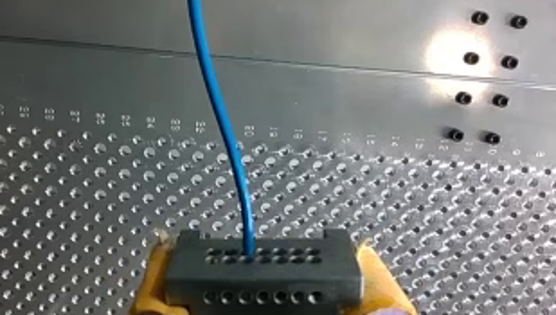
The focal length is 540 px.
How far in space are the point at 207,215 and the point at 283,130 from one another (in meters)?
0.098

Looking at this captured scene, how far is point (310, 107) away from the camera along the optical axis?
1.435 feet

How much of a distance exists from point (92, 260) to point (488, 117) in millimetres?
352

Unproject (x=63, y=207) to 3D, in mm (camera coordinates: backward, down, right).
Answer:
(-449, 42, -180)

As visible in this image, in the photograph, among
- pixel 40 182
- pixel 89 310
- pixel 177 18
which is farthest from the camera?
pixel 89 310

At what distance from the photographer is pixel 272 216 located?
45.9cm

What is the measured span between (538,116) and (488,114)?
0.041m

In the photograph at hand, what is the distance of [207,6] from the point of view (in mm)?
414

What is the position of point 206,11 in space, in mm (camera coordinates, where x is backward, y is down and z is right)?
(-415, -110, -54)

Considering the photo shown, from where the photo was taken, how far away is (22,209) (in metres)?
0.447

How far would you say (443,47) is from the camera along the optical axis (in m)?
0.431

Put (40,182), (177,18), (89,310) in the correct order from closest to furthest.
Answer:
(177,18) → (40,182) → (89,310)

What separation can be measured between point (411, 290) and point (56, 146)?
0.328 meters

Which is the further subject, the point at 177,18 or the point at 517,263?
the point at 517,263

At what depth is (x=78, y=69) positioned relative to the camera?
421 mm

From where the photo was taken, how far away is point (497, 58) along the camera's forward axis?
0.435m

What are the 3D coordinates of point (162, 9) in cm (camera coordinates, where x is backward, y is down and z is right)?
(-41.3, -11.1, -8.7)

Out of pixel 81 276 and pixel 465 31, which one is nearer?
pixel 465 31

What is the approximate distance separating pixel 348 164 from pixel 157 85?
0.167 meters

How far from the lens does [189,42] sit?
1.378 ft

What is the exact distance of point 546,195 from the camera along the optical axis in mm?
467

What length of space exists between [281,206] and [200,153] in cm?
8.1

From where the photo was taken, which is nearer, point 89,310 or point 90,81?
point 90,81
